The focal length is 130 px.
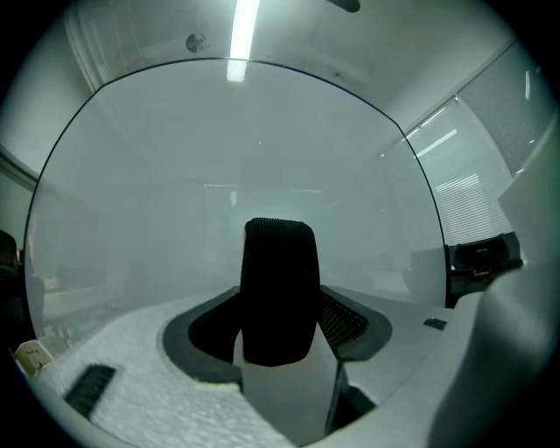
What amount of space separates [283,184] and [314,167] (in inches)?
2.06

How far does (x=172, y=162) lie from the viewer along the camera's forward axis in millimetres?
105

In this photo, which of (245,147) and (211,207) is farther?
(245,147)

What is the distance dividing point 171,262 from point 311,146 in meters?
0.205

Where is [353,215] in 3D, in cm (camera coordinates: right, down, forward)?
(9.2, -1.0, 15.5)

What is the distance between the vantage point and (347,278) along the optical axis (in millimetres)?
132

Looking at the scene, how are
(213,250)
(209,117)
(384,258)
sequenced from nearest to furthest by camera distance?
(213,250)
(209,117)
(384,258)

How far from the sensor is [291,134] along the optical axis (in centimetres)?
15.8

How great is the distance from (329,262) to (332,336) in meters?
0.070

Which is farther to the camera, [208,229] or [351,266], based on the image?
[351,266]

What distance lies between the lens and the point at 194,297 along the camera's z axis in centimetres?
8.8

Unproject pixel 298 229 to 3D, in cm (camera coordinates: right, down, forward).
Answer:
(1.4, 0.5, 10.1)

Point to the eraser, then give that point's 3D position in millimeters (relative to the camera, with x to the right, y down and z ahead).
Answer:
(278, 290), at (-1, 47, 87)

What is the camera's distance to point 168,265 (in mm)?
87

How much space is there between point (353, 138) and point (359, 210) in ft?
0.499

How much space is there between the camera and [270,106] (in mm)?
163

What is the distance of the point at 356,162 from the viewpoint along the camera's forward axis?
187 millimetres

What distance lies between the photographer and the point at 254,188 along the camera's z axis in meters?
0.124
